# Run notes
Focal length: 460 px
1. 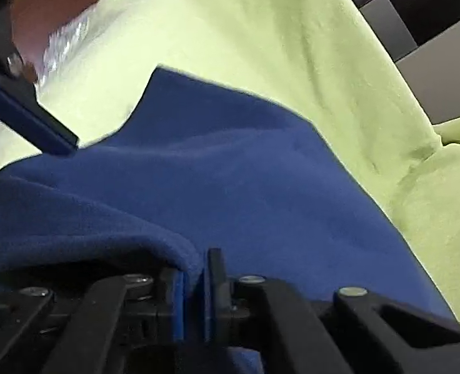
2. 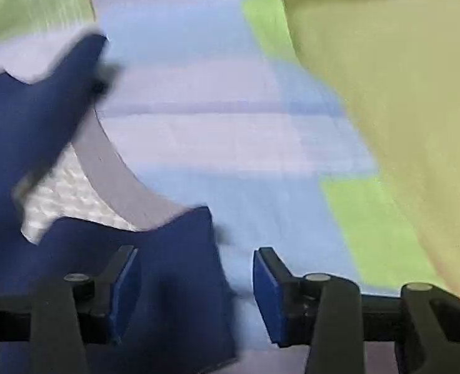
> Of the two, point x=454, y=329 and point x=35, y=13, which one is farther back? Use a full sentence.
Of point x=454, y=329 and point x=35, y=13, the one sitting further away is point x=35, y=13.
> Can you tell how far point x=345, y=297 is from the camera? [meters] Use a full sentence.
The estimated depth of point x=345, y=297 from the camera is 0.089 m.
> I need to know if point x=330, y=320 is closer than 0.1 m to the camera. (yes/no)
Yes
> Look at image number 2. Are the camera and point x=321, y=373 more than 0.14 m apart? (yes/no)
No
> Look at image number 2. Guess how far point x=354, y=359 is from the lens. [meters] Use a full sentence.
The scene depth at point x=354, y=359 is 0.067 m.
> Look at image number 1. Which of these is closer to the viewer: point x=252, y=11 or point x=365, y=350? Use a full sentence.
Of point x=252, y=11 and point x=365, y=350, nearest the camera position is point x=365, y=350.
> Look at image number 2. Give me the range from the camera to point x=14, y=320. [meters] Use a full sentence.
Seen from the camera, point x=14, y=320 lies at a depth of 0.082 m.
